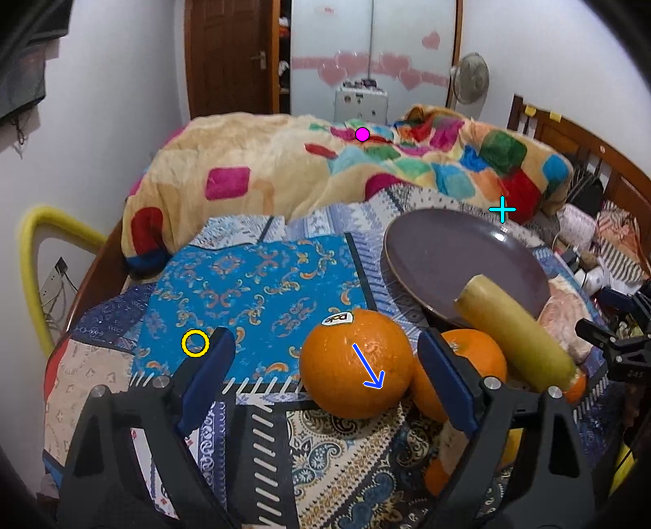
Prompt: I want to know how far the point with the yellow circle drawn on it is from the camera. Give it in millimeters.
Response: 174 millimetres

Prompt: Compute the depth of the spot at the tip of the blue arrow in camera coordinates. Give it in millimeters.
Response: 112 millimetres

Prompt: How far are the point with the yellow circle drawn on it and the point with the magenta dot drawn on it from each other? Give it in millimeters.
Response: 925 millimetres

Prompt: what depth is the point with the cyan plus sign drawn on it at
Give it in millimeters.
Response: 498 millimetres

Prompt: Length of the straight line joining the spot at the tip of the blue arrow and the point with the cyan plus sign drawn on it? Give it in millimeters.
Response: 595 millimetres

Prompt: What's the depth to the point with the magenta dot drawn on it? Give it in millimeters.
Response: 870 millimetres

